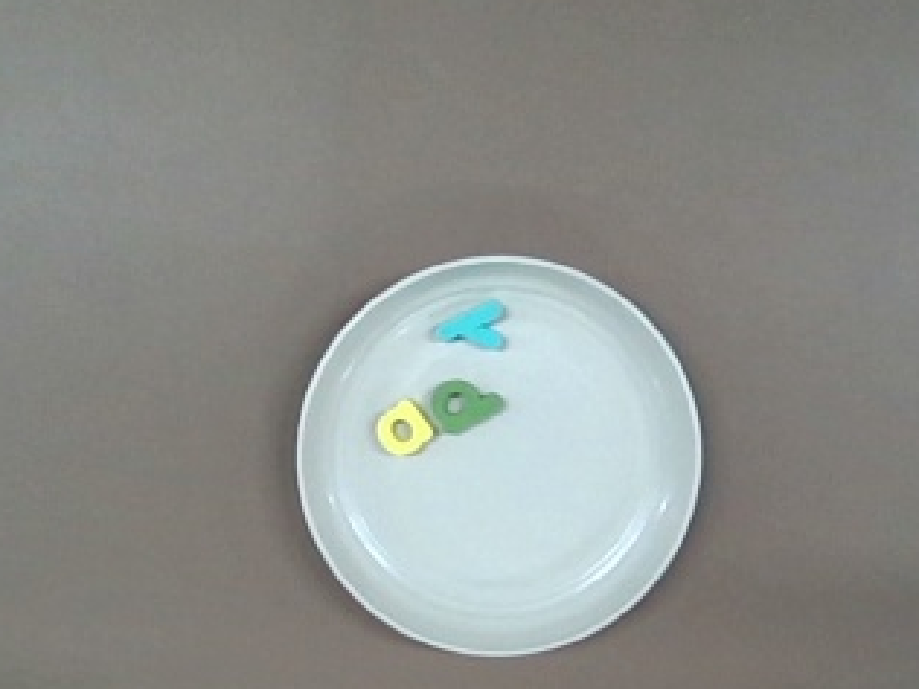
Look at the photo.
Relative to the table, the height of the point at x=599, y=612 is 1.7cm.
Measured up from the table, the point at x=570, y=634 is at 1.8cm.
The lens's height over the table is 57.3cm.
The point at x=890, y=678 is 0.0cm above the table.
